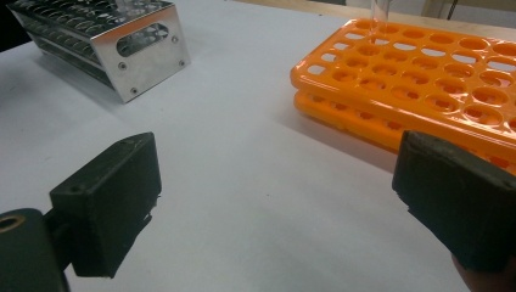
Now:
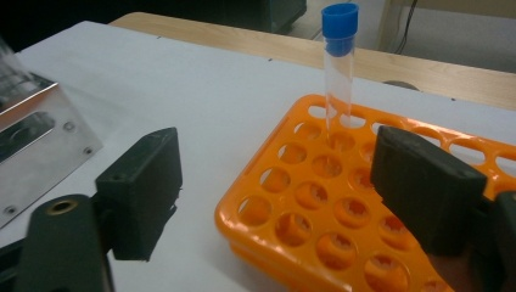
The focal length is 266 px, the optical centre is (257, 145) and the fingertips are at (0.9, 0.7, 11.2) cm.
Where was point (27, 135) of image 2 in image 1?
[150, 39]
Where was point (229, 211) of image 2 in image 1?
[301, 70]
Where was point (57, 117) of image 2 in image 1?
[170, 29]
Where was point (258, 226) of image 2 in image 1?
[321, 77]
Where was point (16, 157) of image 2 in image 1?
[144, 51]
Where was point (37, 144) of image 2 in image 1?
[155, 46]
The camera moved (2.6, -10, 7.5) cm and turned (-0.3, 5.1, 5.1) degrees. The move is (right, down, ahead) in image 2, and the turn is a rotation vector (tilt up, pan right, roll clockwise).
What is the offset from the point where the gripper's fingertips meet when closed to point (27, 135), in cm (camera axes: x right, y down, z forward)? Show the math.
Match in image 1: (150, 39)
Lens distortion: small
With the camera's turn undone = (150, 39) rotated by (0.3, -5.1, -5.1) degrees = (111, 44)
Shift in y = 44 − 135 = -91 px
Pixels from centre = 44 − 145 = -101 px
Depth = (focal length × move down − pixels from centre × move ahead) ÷ shift = (266 × (-10) − (-101) × 7.5) ÷ (-91) = (-2660 − (-757.5)) ÷ (-91) = -1902.5 ÷ (-91) = 20.9 cm
Right of the camera ≈ -18.3 cm
Down from the camera ≈ -0.8 cm
From the fingertips = (right, down, depth) − fingertips = (-18.3, -0.8, 20.9) − (0.9, 0.7, 11.2) = (-19.2, -1.5, 9.7) cm
Between the fingers? no
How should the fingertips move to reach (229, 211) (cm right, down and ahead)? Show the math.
Match in image 1: (301, 70)
Lens distortion: small
With the camera's turn undone = (301, 70) rotated by (0.3, -5.1, -5.1) degrees = (270, 67)
Shift in y = 67 − 211 = -144 px
Pixels from centre = 67 − 145 = -78 px
Depth = (focal length × move down − pixels from centre × move ahead) ÷ shift = (266 × (-10) − (-78) × 7.5) ÷ (-144) = (-2660 − (-585)) ÷ (-144) = -2075 ÷ (-144) = 14.4 cm
Right of the camera = (x − centre x) × depth ÷ focal length = (229 − 257) × 14.4 ÷ 266 = -1.5 cm
Down from the camera = (y − centre y) × depth ÷ focal length = (211 − 145) × 14.4 ÷ 266 = 3.6 cm
From the fingertips = (right, down, depth) − fingertips = (-1.5, 3.6, 14.4) − (0.9, 0.7, 11.2) = (-2.4, 2.9, 3.2) cm
Between the fingers? no
